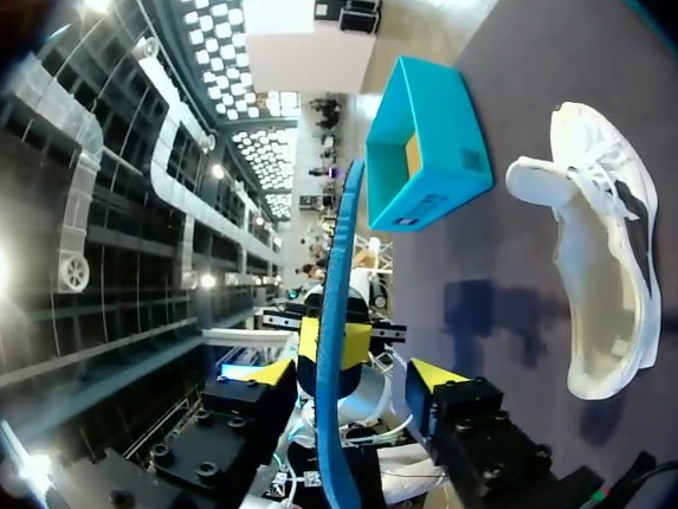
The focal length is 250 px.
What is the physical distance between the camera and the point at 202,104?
5.389 metres

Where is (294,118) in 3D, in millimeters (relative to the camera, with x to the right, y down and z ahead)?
(-1378, -4055, 6589)

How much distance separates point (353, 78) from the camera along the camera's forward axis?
471.8cm

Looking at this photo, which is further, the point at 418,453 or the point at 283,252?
the point at 283,252

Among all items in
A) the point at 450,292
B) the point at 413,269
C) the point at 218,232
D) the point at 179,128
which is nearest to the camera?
the point at 450,292

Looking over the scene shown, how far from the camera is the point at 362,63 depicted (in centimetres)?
422.0

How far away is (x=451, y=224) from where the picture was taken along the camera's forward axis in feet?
1.652

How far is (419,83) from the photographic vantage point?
36.7 cm

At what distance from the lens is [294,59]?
4.122m

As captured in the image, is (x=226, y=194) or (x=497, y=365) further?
(x=226, y=194)

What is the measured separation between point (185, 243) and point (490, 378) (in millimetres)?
7021

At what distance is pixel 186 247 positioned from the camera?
5793 mm

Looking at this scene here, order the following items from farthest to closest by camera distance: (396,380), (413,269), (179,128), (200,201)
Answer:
(200,201), (179,128), (396,380), (413,269)

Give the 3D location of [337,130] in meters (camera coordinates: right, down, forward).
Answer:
(-0.072, -3.615, 6.648)

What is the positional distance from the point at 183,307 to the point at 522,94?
738.1cm

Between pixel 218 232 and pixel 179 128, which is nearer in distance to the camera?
pixel 179 128

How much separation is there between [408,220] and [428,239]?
3.29 inches

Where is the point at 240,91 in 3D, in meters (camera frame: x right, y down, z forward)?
(-2.686, -4.404, 5.295)

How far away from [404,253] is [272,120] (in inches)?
292.74

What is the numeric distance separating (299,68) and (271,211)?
444.2 cm

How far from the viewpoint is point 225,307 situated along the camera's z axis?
23.632 feet

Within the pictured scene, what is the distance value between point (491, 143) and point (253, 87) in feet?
21.487

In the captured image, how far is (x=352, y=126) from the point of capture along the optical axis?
556.6cm
